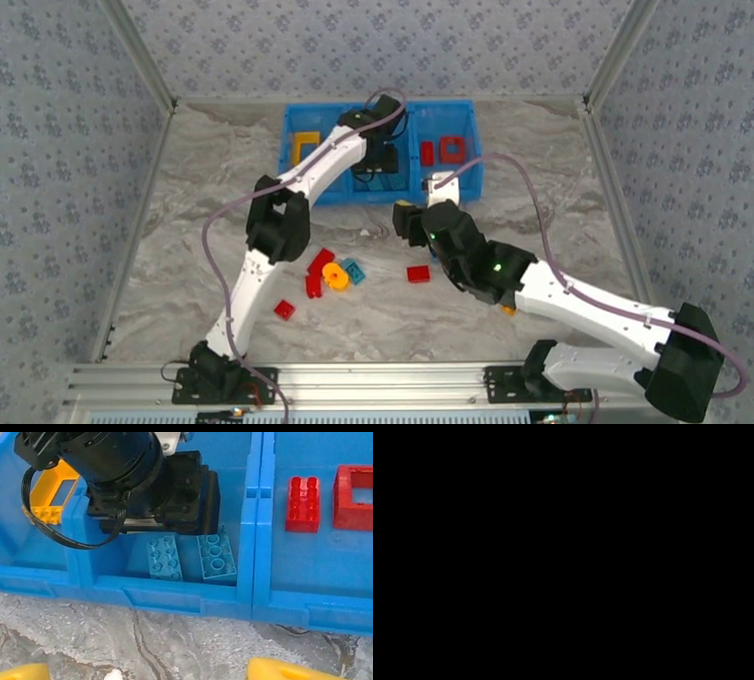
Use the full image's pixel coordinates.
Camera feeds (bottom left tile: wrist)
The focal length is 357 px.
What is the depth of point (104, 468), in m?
0.22
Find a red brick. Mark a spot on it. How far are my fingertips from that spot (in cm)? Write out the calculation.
Where the fingertips would meet: pixel (147, 677), depth: about 9.3 cm
Red brick: pixel (304, 503), depth: about 37.1 cm
Forward = object depth - fingertip depth = 37.1 - 9.3 = 27.8 cm
Right of the fingertips: about 16.7 cm
Down from the fingertips: about -7.6 cm
Distance = sqrt(forward^2 + right^2 + down^2) = sqrt(27.8^2 + 16.7^2 + (-7.6)^2) = 33.3 cm
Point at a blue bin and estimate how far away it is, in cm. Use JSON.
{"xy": [161, 597], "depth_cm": 31.2}
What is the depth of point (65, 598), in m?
0.36
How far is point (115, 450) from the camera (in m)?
0.21
